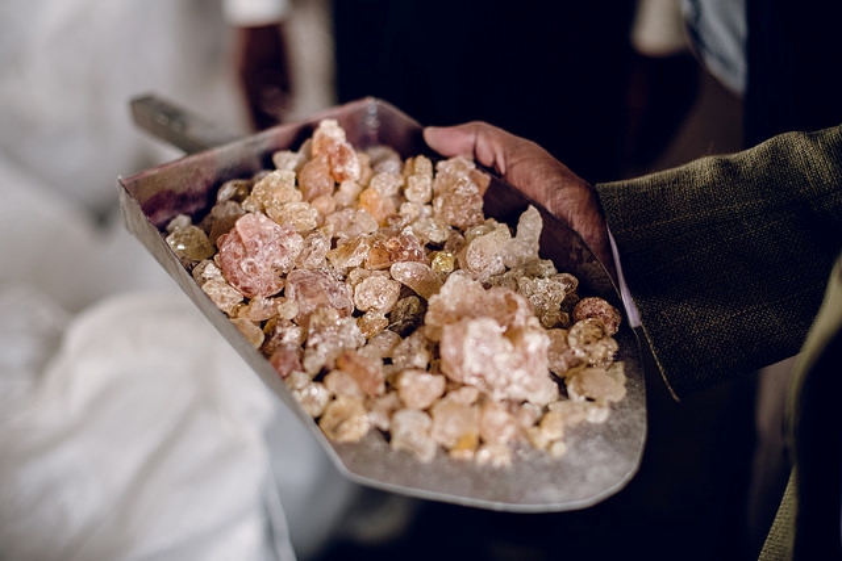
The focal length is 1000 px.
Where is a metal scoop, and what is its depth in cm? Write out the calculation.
Location: (371, 455)
Edge pixels: (134, 108), (616, 490)
Apparent size = √((616 - 134)² + (490 - 108)²) = 615 px
Actual size ≈ 33.3 cm
Depth = focal length × actual size / apparent size = 1000 × 33.3 / 615 = 54.1 cm
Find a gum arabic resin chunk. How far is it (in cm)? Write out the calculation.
Location: (258, 254)
Edge pixels: (232, 285), (284, 226)
Apparent size = √((284 - 232)² + (285 - 226)²) = 79 px
Actual size ≈ 4.5 cm
Depth = focal length × actual size / apparent size = 1000 × 4.5 / 79 = 57.0 cm
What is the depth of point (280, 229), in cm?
58.2
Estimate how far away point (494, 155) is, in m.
0.647
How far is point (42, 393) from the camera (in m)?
0.838
